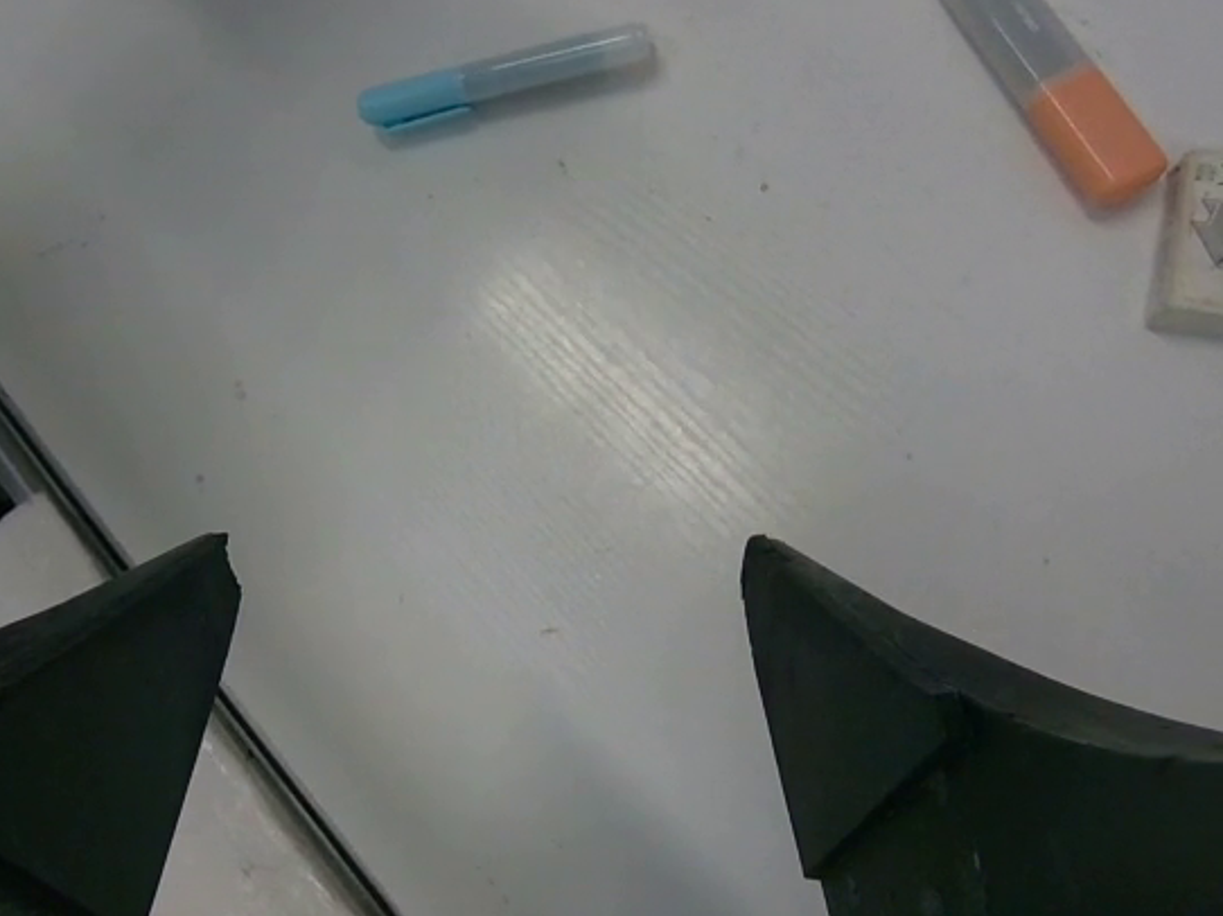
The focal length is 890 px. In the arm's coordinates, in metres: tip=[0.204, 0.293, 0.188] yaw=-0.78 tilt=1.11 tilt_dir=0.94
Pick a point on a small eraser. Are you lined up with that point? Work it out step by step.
Small eraser: pixel (1190, 249)
Spot straight below the gripper: (649, 603)
Error right in the image ≈ 0.170 m
Error up in the image ≈ 0.104 m
Image right, in the arm's axes = (cos(yaw), sin(yaw)) = (cos(-0.78), sin(-0.78)) = (0.711, -0.703)
Image up, in the arm's axes = (-sin(yaw), cos(yaw)) = (0.703, 0.711)
Move = error right · image right + error up · image up = 0.170 · (0.711, -0.703) + 0.104 · (0.703, 0.711) = (0.194, -0.046) m
Target = tip + move = (0.204, 0.293) + (0.194, -0.046) = (0.398, 0.247) m
Length of the move = √(0.194² + (-0.046)²) = 0.199 m
Lined up (within 0.02 m)? 0.199 ≥ 0.02, so no
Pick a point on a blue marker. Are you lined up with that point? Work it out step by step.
Blue marker: pixel (502, 77)
Spot straight below the gripper: (649, 603)
Error right in the image ≈ -0.048 m
Error up in the image ≈ 0.201 m
Image right, in the arm's axes = (cos(yaw), sin(yaw)) = (cos(-0.78), sin(-0.78)) = (0.711, -0.703)
Image up, in the arm's axes = (-sin(yaw), cos(yaw)) = (0.703, 0.711)
Move = error right · image right + error up · image up = -0.048 · (0.711, -0.703) + 0.201 · (0.703, 0.711) = (0.107, 0.177) m
Target = tip + move = (0.204, 0.293) + (0.107, 0.177) = (0.311, 0.470) m
Length of the move = √(0.107² + 0.177²) = 0.207 m
Lined up (within 0.02 m)? 0.207 ≥ 0.02, so no
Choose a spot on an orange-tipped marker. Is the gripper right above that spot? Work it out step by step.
Orange-tipped marker: pixel (1041, 57)
Spot straight below the gripper: (649, 603)
Error right in the image ≈ 0.137 m
Error up in the image ≈ 0.175 m
Image right, in the arm's axes = (cos(yaw), sin(yaw)) = (cos(-0.78), sin(-0.78)) = (0.711, -0.703)
Image up, in the arm's axes = (-sin(yaw), cos(yaw)) = (0.703, 0.711)
Move = error right · image right + error up · image up = 0.137 · (0.711, -0.703) + 0.175 · (0.703, 0.711) = (0.220, 0.028) m
Target = tip + move = (0.204, 0.293) + (0.220, 0.028) = (0.424, 0.321) m
Length of the move = √(0.220² + 0.028²) = 0.222 m
Lined up (within 0.02 m)? 0.222 ≥ 0.02, so no
